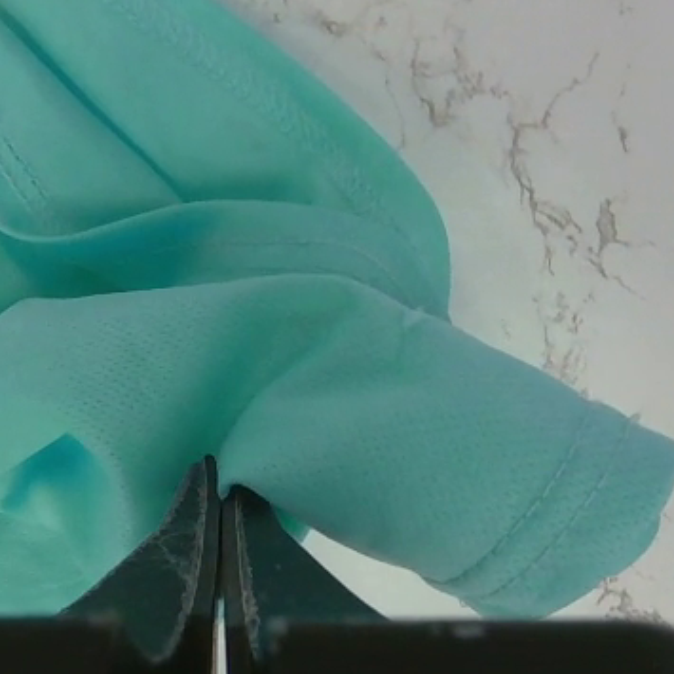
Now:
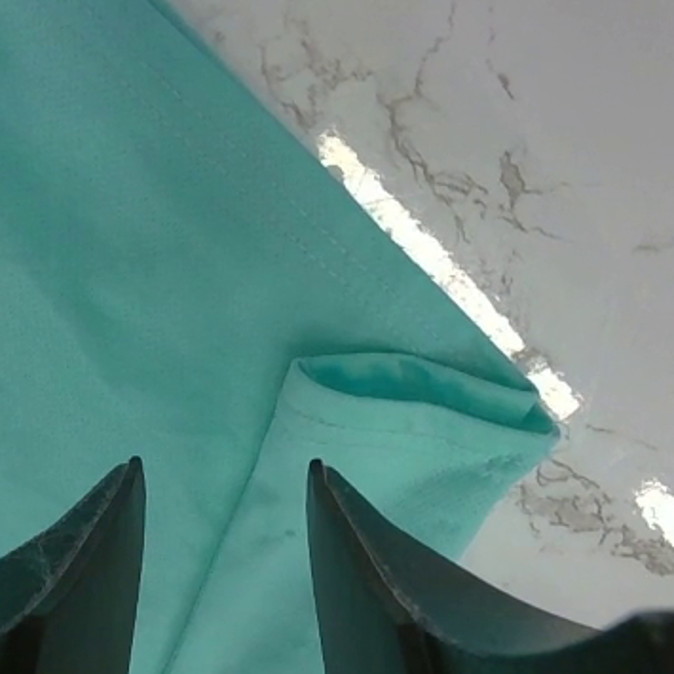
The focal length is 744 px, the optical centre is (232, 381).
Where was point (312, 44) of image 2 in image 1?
[462, 52]
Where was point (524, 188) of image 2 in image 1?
[615, 238]
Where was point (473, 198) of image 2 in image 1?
[567, 234]
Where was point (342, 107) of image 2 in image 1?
[473, 116]
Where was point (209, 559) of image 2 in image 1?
hidden
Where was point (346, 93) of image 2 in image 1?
[480, 105]
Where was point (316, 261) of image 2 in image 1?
[410, 250]
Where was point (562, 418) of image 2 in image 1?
hidden
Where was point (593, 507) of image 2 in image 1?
hidden
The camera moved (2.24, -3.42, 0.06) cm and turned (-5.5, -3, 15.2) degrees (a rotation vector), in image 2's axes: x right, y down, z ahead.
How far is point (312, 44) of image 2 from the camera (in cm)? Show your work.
Match in image 1: (462, 52)
Lens distortion: small
With the camera's turn undone = (462, 52) rotated by (5.5, 3, -15.2) degrees = (407, -101)
Disparity in y = -101 - 44 = -145 px
Pixels from centre = -101 - 381 = -482 px
Depth = (focal length × move down - pixels from centre × move ahead) / disparity = (744 × (-3.42) - (-482) × 0.06) / (-145) = (-2544.48 - (-28.92)) / (-145) = -2515.56 / (-145) = 17.3 cm
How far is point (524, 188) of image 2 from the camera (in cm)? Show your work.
Match in image 1: (615, 238)
Lens distortion: small
With the camera's turn undone = (615, 238) rotated by (5.5, 3, -15.2) degrees = (614, 50)
Disparity in y = 50 - 188 = -138 px
Pixels from centre = 50 - 381 = -331 px
Depth = (focal length × move down - pixels from centre × move ahead) / disparity = (744 × (-3.42) - (-331) × 0.06) / (-138) = (-2544.48 - (-19.86)) / (-138) = -2524.62 / (-138) = 18.3 cm
